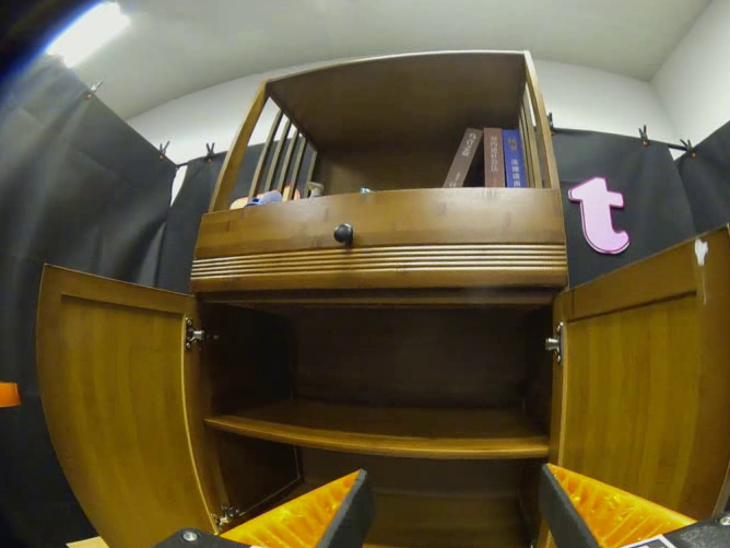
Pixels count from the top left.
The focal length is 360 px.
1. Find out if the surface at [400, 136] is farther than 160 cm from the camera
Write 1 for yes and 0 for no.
0
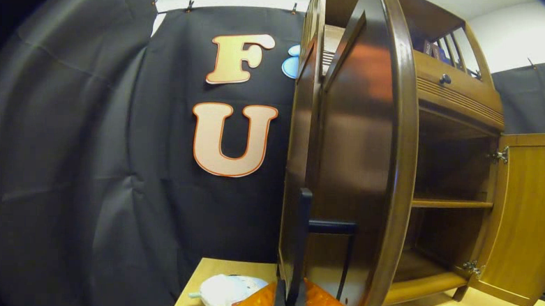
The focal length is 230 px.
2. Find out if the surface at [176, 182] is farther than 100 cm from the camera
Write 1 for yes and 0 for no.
0
